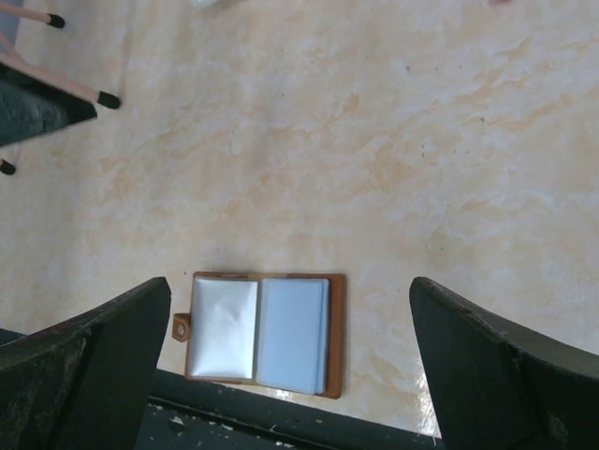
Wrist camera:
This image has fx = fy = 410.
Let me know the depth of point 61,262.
554mm
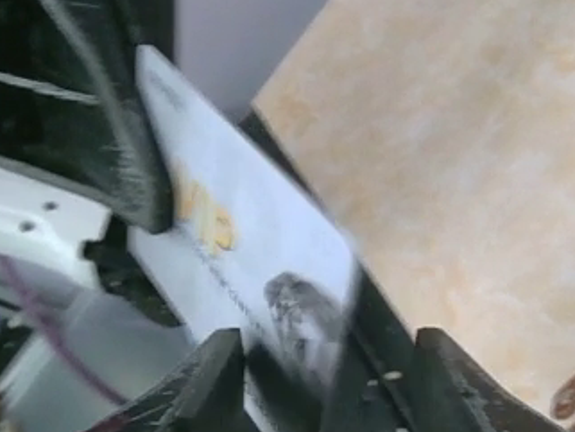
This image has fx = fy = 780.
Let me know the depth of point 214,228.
153mm
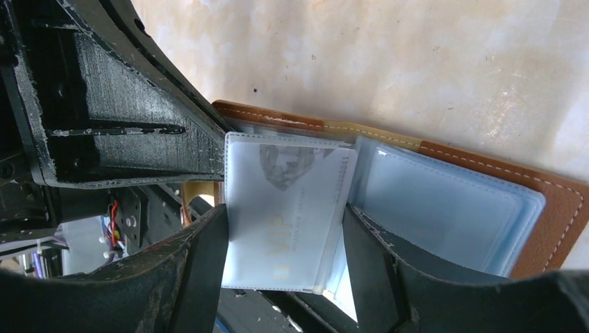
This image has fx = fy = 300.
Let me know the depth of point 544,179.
104mm
